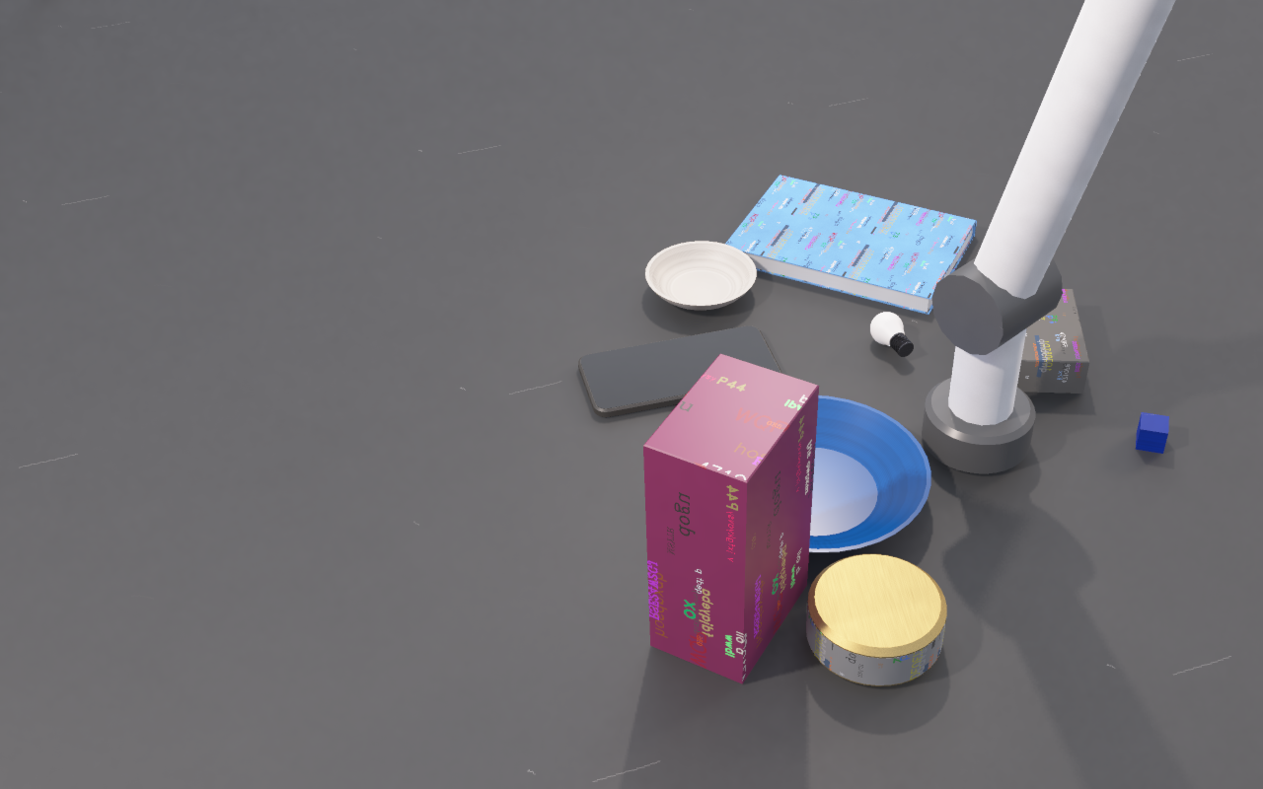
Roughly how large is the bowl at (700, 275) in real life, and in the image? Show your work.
Actual span ≈ 8.8 cm
Opposite edges: (645, 272), (754, 279)
Apparent span = √((754 − 645)² + (279 − 272)²) = 109 px
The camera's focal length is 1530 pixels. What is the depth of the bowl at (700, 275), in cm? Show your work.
Depth = focal length × actual span ÷ apparent span = 1530 × 8.8 ÷ 109 = 123.5 cm
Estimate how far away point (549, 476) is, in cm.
108.6
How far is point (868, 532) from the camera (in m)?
1.017
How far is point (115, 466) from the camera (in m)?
1.110
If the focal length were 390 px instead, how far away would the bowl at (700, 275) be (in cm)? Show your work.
Depth = focal length × actual span ÷ apparent span = 390 × 8.8 ÷ 109 = 31.5 cm
